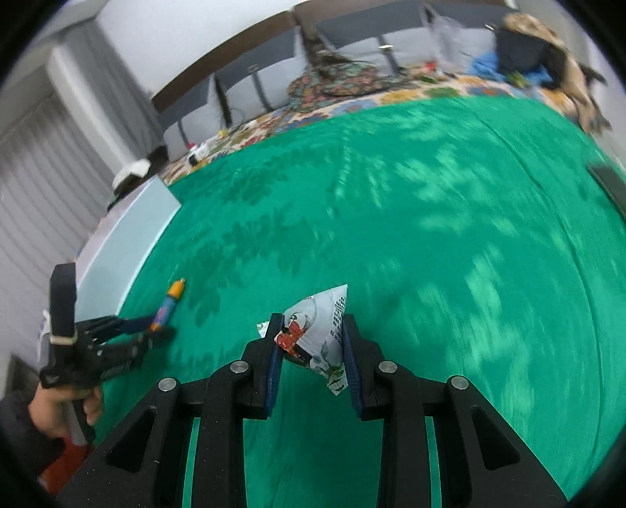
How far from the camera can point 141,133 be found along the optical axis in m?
1.391

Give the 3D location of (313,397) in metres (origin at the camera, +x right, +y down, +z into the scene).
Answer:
(0.003, 0.098, 0.151)

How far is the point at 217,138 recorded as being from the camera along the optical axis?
1134mm

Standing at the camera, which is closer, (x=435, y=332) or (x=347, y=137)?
(x=435, y=332)

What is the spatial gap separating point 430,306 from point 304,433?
0.422 feet

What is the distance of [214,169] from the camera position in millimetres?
585

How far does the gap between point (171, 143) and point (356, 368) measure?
71.27 inches

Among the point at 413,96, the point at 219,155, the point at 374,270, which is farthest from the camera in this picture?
the point at 219,155

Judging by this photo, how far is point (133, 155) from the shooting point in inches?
57.62

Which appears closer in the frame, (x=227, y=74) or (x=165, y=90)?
(x=227, y=74)

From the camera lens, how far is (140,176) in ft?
4.403

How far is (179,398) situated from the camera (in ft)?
0.199

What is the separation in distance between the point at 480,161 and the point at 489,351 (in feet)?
0.751

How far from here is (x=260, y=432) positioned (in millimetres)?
145

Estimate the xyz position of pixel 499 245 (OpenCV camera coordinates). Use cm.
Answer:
(16.2, -1.1, 15.9)

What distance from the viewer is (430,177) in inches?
9.56

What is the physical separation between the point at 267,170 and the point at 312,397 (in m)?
0.383

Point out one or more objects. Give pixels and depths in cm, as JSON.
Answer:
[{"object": "snack packet", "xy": [319, 332], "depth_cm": 10.5}]
